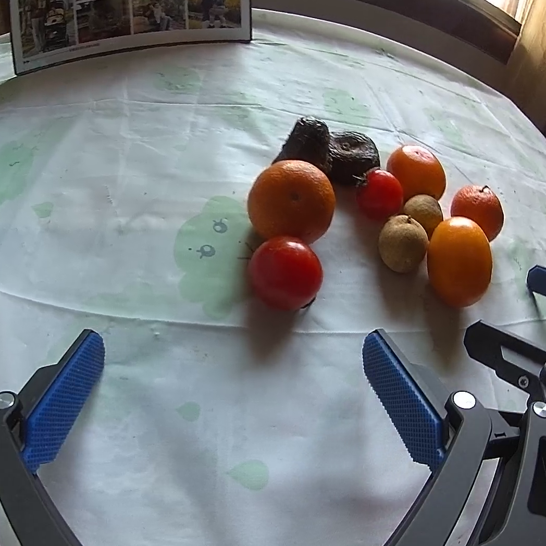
To pick up the red tomato at (284, 270), how wide is it across?
(A) 5.1 centimetres
(B) 2.9 centimetres
Answer: (B)
I want to know how far the red tomato at (284, 270) is from the camera.
(A) 5.5 centimetres
(B) 11.6 centimetres
Answer: (B)
How far is the smaller tomato at (379, 194) from me, looking through this camera?
(A) 25.9 centimetres
(B) 15.6 centimetres
Answer: (B)
